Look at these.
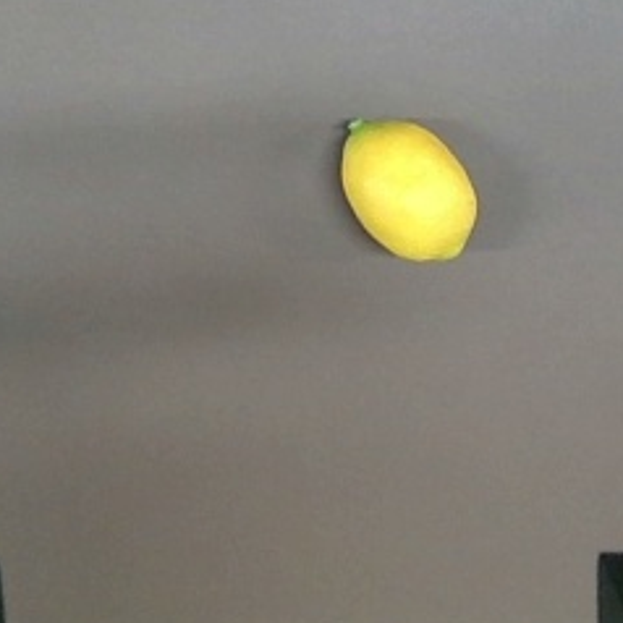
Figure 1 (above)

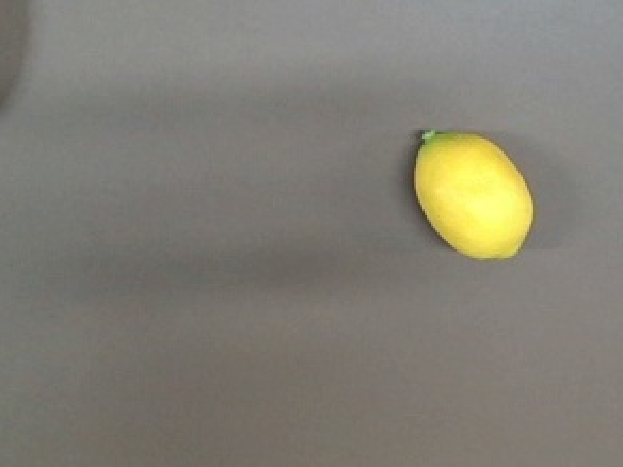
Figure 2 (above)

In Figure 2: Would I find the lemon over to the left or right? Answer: right
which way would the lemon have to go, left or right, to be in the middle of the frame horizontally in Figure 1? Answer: left
